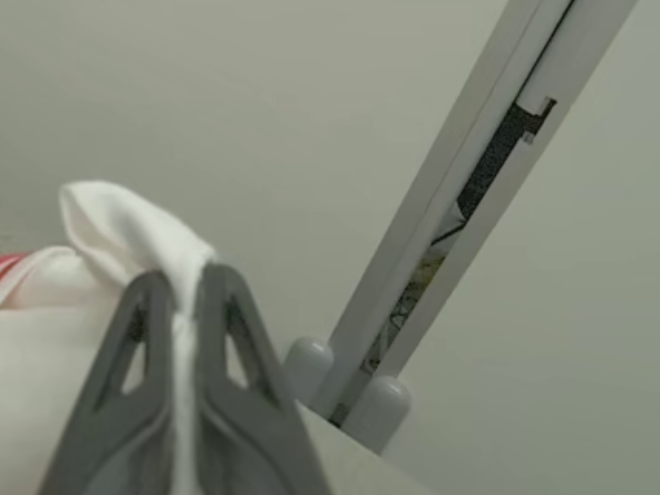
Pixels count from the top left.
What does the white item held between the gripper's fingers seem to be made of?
It seems to be made of soft fabric.
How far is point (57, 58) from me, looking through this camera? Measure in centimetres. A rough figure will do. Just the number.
63
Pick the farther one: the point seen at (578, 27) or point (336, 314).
point (336, 314)
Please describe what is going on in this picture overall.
A grey two-fingered gripper is pinching a piece of white cloth, and a bit of red shows at the left edge. Behind it are plain, pale grey-white surfaces with a narrow gap running diagonally between them. Two rounded pale knobs sit near the lower end of the gap.
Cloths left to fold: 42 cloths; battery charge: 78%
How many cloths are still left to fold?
42 cloths
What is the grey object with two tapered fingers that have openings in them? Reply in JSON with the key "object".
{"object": "gripper"}
